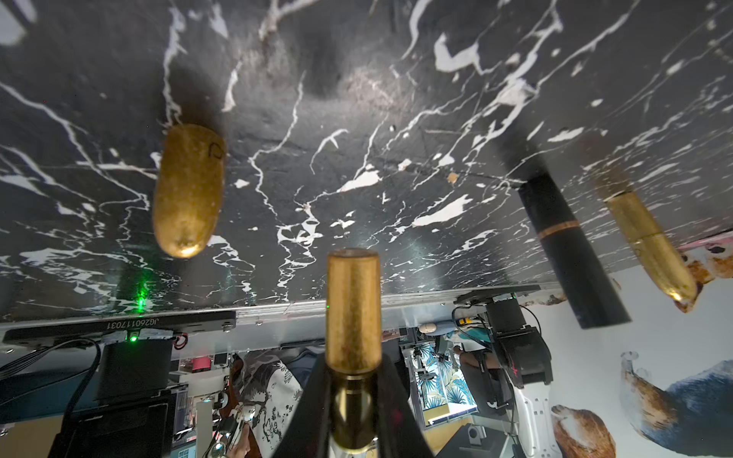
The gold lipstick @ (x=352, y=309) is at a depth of 7.6 centimetres.
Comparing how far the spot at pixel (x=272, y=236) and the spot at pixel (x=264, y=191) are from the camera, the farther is the spot at pixel (x=272, y=236).
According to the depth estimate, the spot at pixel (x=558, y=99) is 10.0 centimetres from the camera.
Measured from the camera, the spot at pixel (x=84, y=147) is 8.5 centimetres away.
